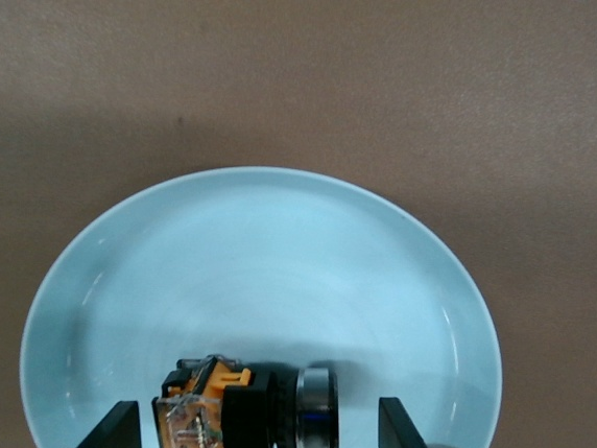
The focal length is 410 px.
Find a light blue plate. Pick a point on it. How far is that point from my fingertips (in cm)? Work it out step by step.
Where the fingertips would meet: pixel (261, 408), depth: about 16.4 cm
Light blue plate: pixel (247, 263), depth: about 15.9 cm
Ahead = object depth - fingertip depth = 15.9 - 16.4 = -0.5 cm
Right of the fingertips: about -0.5 cm
Down from the fingertips: about -5.9 cm
Straight-line distance = sqrt(ahead^2 + right^2 + down^2) = sqrt((-0.5)^2 + (-0.5)^2 + (-5.9)^2) = 5.9 cm
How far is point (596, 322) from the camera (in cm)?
16.4
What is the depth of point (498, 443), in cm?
18.2
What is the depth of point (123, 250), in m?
0.15
